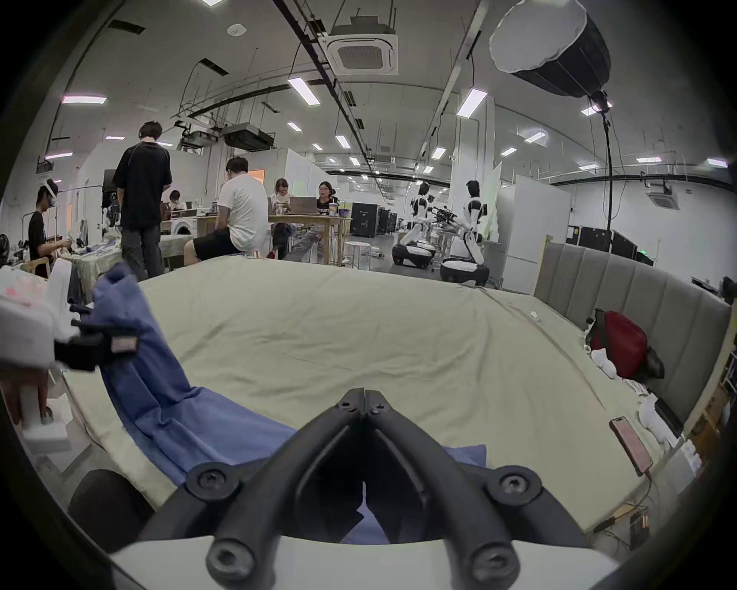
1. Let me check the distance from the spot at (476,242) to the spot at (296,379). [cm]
312.2 centimeters.
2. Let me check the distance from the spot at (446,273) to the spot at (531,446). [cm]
291.6 centimeters.
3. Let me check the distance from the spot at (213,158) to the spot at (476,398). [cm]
873.4 centimeters.
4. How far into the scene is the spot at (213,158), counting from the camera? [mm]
5205 millimeters.
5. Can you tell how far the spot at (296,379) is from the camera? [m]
0.345 meters.
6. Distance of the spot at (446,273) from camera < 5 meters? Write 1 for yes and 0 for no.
1
